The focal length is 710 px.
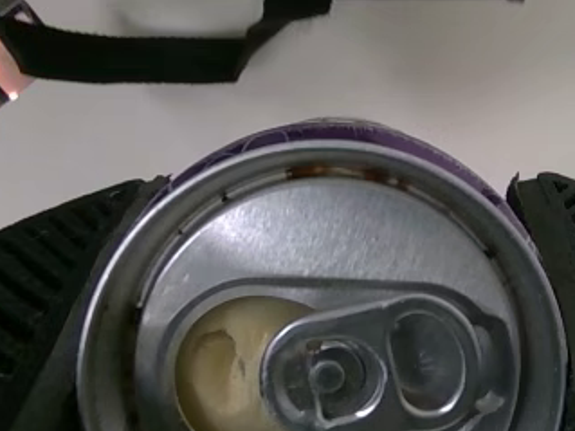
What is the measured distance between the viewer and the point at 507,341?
0.083 metres

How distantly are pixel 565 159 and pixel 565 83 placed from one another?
0.139 feet

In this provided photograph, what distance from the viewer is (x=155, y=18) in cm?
37.6

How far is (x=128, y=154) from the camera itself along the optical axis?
377 millimetres

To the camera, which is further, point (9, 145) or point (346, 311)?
point (9, 145)

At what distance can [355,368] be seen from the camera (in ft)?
0.271

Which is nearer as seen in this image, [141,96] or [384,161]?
[384,161]

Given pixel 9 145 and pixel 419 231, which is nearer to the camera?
pixel 419 231

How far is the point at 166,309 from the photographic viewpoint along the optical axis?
0.287 ft

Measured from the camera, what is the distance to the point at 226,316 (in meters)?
0.087

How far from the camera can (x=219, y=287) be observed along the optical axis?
8.7 cm

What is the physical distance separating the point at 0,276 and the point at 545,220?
2.89 inches

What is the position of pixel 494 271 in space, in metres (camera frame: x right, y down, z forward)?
(0.025, 0.007, 0.083)

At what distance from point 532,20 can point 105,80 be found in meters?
0.230

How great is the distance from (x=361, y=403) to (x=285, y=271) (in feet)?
0.057

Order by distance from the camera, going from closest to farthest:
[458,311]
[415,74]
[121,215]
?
[458,311] → [121,215] → [415,74]

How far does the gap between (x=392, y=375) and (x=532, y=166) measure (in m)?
0.315

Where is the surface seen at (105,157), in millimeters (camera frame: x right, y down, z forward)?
(-91, -30, 377)

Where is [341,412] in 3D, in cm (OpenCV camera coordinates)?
(0.6, 2.2, 8.3)

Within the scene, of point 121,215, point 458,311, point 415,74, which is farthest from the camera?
point 415,74

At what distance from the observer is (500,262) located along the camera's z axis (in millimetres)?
84

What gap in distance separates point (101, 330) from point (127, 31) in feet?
1.033

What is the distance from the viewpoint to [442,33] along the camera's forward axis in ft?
1.224
